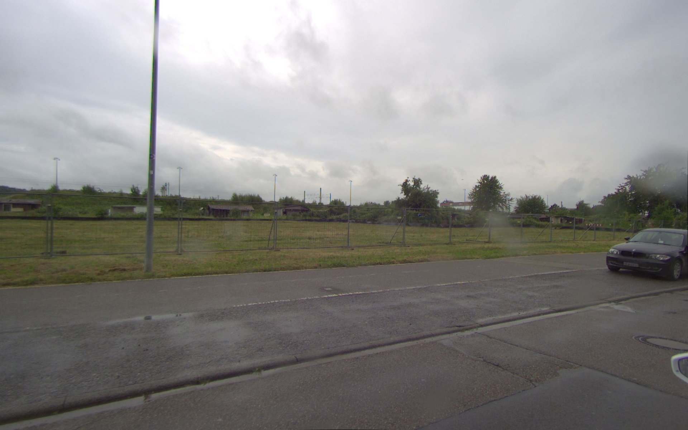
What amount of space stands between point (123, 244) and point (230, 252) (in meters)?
5.50

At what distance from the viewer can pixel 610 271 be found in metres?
10.6

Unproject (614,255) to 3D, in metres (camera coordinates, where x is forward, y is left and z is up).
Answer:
(10.54, -8.00, -1.09)

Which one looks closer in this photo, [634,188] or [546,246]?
[546,246]

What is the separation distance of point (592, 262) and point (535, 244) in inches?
210

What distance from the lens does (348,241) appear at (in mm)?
16196

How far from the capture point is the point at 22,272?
23.1 feet

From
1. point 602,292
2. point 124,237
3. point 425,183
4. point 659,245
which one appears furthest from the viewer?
point 425,183

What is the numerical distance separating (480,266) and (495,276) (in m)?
1.43

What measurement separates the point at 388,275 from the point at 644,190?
77.5 meters

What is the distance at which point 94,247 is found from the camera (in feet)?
40.8

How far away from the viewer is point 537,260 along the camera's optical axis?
11.9 m

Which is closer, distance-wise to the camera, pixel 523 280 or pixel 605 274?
pixel 523 280

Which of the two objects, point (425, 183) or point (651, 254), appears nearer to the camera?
point (651, 254)

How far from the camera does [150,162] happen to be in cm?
842

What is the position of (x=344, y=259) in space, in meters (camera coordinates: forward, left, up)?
(10.47, 0.07, -1.20)

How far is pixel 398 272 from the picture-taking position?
29.4 ft

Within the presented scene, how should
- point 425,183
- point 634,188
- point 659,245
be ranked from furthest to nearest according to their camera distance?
point 634,188 → point 425,183 → point 659,245

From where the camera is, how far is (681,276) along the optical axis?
10211mm

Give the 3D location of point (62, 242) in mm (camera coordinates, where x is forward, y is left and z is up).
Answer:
(13641, 10993, -934)

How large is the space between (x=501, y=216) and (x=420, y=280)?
216ft

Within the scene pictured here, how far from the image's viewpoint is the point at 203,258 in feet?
32.6

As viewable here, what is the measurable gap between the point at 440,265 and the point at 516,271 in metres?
2.00
